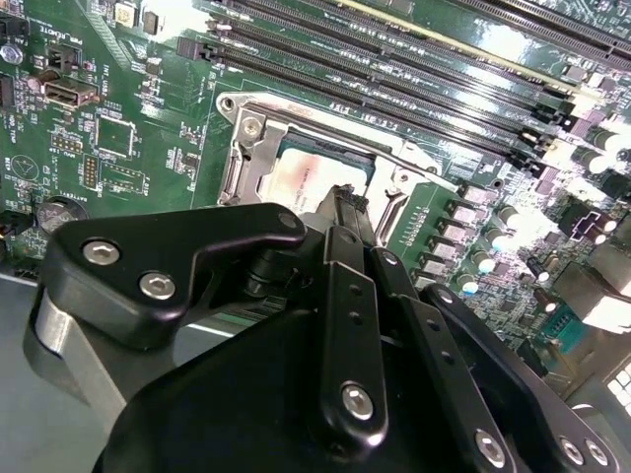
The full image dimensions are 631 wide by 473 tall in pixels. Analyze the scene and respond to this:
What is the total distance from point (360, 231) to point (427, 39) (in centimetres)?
7.8

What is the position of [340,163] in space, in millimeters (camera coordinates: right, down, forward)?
(11, -30, 170)

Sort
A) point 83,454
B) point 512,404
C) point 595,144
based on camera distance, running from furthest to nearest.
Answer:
point 595,144 → point 83,454 → point 512,404

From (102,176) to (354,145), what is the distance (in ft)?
0.388

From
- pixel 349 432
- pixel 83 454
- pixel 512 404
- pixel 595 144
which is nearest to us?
pixel 349 432

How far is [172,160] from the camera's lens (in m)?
0.177

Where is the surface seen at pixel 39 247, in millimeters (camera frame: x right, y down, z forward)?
(-143, 8, 202)

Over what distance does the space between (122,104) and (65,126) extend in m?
0.030

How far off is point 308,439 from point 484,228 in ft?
0.514

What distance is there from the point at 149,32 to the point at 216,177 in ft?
0.209

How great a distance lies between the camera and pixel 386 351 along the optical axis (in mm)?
94

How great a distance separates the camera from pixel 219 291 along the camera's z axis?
10.8 centimetres

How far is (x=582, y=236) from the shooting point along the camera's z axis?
0.585 feet

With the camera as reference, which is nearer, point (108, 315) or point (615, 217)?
point (108, 315)

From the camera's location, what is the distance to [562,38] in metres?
0.146

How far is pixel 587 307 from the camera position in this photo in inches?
7.16

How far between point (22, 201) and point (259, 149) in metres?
0.124

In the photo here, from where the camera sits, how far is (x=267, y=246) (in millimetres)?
107

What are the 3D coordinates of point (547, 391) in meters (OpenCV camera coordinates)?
(0.058, 0.039, 0.095)

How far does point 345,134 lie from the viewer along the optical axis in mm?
167

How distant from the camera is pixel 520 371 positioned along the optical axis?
0.099 meters

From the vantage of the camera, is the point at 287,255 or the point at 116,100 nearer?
the point at 287,255

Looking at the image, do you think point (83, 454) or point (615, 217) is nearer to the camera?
point (83, 454)
